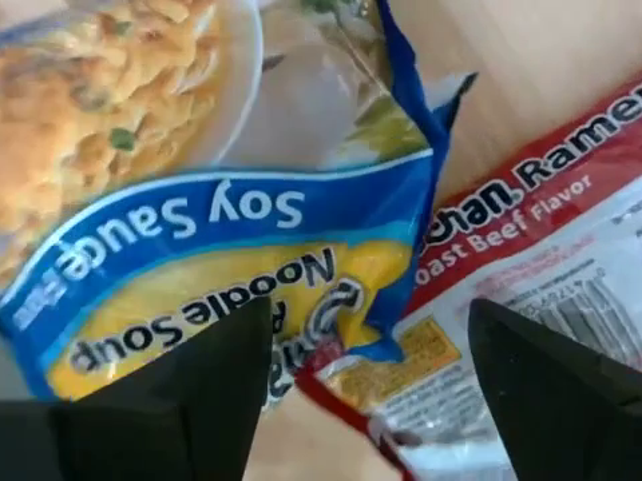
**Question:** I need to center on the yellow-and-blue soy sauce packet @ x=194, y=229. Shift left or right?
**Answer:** Left

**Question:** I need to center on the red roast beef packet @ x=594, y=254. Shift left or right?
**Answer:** Right

